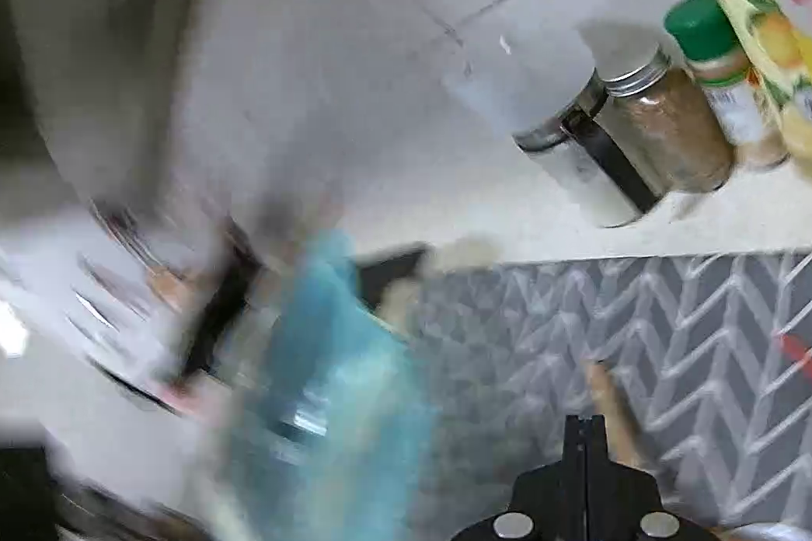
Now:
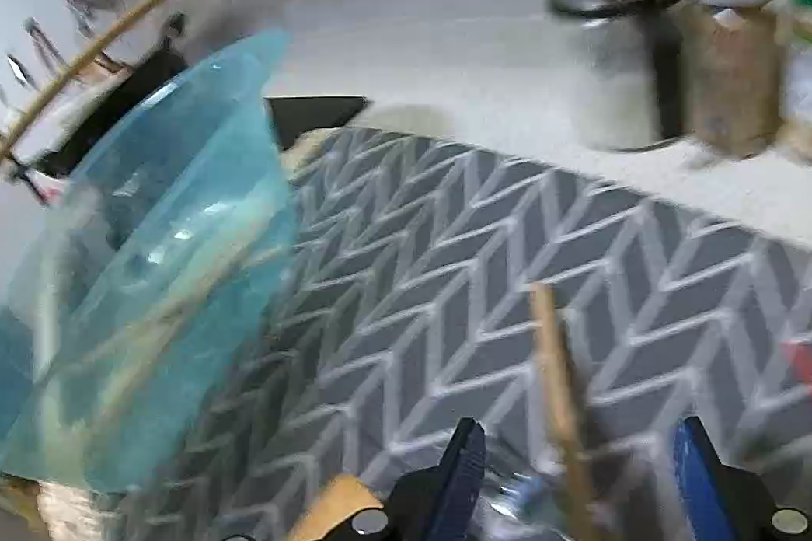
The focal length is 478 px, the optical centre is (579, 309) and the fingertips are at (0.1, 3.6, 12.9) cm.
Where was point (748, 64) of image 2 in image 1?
[678, 123]
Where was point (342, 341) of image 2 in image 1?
[474, 441]
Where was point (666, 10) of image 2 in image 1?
[598, 119]
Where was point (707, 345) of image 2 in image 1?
[720, 359]
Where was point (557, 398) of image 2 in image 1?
[624, 433]
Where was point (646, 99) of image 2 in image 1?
[621, 182]
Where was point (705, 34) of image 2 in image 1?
[635, 119]
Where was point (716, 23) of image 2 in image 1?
[641, 104]
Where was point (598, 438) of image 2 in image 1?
[658, 452]
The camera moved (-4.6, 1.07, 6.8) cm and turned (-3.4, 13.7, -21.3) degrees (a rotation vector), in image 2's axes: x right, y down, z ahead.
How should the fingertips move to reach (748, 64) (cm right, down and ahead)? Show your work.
Match in image 1: (678, 123)
Lens distortion: too large to triangulate
Estimated depth ≈ 19.8 cm
Right of the camera ≈ 8.2 cm
Down from the camera ≈ -11.8 cm
From the fingertips = (right, down, depth) − fingertips = (8.2, -11.8, 19.8) − (0.1, 3.6, 12.9) = (8.1, -15.4, 6.9) cm
Would closing now pinch that exact spot? no
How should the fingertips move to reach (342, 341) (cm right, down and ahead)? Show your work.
Match in image 1: (474, 441)
Lens distortion: too large to triangulate
Estimated depth ≈ 20.7 cm
Right of the camera ≈ -11.3 cm
Down from the camera ≈ 1.5 cm
From the fingertips = (right, down, depth) − fingertips = (-11.3, 1.5, 20.7) − (0.1, 3.6, 12.9) = (-11.4, -2.1, 7.8) cm
Would closing now pinch that exact spot? no
